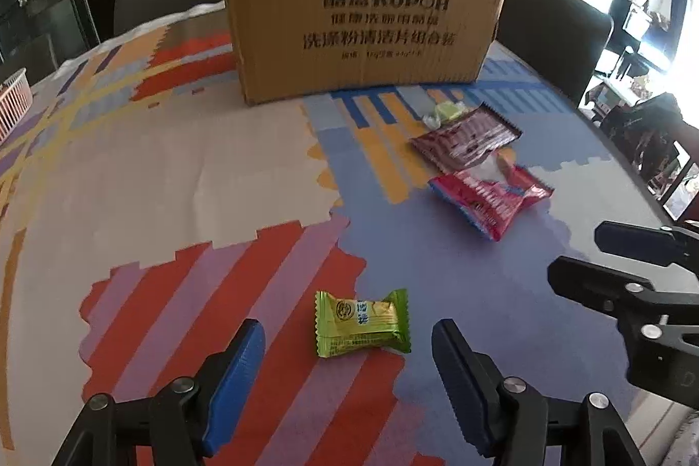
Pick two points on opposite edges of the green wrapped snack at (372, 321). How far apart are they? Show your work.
Real size: about 4.4 cm
Opposite edges: (314, 325), (409, 320)
Size in pixels = sqrt((409 - 314)^2 + (325 - 320)^2) = 95 px
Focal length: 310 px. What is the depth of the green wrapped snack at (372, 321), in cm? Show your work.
Distance from the camera = focal length * real size / size in pixels = 310 * 4.4 / 95 = 14.4 cm
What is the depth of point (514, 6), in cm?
53.7
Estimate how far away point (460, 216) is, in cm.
18.7
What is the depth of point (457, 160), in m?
0.204
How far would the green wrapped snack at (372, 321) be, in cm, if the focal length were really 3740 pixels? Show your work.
Distance from the camera = focal length * real size / size in pixels = 3740 * 4.4 / 95 = 173.2 cm
